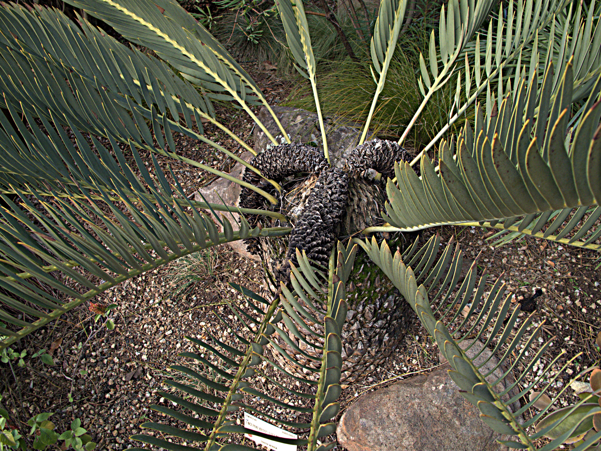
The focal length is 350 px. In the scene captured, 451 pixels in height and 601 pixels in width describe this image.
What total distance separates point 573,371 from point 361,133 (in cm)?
114

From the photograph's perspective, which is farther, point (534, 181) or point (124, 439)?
point (124, 439)

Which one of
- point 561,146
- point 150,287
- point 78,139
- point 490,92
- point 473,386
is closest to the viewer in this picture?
point 561,146

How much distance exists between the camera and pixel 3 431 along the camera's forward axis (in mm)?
1197

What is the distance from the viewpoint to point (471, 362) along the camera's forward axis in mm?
600

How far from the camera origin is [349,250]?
2.76 feet

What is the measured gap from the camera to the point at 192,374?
59cm

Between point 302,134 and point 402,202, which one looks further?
point 302,134

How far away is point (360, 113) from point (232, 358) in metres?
1.14

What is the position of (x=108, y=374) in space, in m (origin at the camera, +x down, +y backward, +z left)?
(0.59, -1.40, 0.76)

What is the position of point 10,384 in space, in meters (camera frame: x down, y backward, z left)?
(0.63, -1.40, 1.15)

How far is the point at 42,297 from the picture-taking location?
1.76 feet

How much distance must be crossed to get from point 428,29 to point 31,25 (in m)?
1.72

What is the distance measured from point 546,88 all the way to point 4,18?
1180mm

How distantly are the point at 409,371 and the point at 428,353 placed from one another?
10cm

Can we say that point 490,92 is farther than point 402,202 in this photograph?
Yes

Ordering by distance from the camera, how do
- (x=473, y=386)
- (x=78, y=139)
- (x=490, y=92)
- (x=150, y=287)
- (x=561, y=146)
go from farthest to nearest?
(x=150, y=287), (x=490, y=92), (x=78, y=139), (x=473, y=386), (x=561, y=146)

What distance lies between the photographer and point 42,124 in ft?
6.59

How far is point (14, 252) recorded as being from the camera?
1.77 feet

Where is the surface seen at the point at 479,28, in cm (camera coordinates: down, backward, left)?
(-77, -138, -70)

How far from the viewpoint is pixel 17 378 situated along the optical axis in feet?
4.62

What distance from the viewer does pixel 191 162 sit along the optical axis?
41.5 inches

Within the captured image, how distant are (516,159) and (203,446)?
3.54ft
